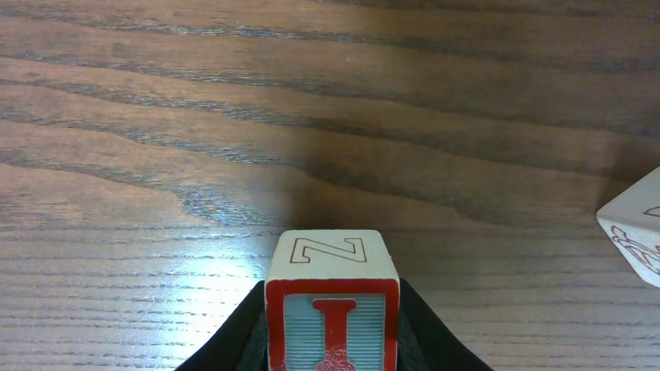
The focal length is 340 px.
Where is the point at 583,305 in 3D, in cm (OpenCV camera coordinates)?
(8.7, 4.1, 11.2)

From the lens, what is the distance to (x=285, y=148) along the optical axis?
110 millimetres

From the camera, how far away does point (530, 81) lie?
0.351 feet

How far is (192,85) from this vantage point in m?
0.109

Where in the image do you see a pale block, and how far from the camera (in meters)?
[638,237], 0.095 meters

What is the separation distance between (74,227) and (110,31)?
67mm

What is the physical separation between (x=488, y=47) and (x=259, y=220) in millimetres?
93

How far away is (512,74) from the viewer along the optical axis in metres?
0.107

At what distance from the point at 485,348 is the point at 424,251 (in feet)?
0.132

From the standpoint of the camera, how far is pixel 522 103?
4.23 inches

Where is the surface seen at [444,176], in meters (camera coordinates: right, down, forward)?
(0.039, -0.002, 0.110)

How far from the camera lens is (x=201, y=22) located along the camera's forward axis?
0.108 meters

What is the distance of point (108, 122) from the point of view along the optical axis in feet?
0.364

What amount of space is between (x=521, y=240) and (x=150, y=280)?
12.7 centimetres

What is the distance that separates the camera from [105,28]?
0.357 feet
